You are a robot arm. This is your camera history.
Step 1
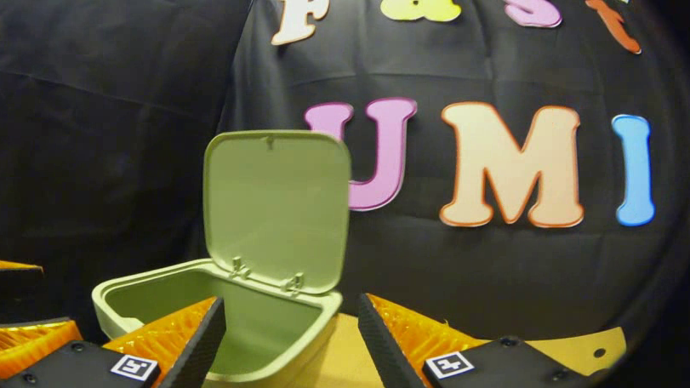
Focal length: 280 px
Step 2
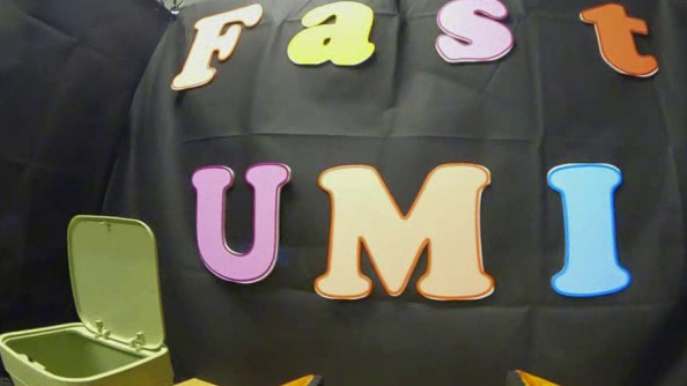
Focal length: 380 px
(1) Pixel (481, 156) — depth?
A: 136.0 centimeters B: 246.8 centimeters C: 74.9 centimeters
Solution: C
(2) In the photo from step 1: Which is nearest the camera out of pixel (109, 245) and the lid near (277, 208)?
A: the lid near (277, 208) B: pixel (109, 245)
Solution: A
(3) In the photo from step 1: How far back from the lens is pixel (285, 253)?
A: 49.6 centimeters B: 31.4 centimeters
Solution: B
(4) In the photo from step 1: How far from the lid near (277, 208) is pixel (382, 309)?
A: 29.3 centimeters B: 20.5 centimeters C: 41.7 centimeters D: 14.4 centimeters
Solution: B
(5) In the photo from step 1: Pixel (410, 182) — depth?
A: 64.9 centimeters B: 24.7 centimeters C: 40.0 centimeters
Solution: A
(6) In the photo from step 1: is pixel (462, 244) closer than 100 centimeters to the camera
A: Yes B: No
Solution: A
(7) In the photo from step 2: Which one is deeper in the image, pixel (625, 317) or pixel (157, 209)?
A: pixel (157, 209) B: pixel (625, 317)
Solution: A
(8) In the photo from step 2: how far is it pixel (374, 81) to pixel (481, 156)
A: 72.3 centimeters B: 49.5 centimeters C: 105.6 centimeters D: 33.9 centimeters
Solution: D
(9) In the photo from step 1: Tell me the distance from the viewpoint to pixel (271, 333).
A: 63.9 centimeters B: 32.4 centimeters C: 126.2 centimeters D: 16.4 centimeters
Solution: B
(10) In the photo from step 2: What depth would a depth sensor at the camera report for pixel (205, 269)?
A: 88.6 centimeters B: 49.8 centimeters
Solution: A
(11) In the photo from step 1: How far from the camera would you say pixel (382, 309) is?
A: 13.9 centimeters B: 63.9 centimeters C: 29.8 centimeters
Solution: A
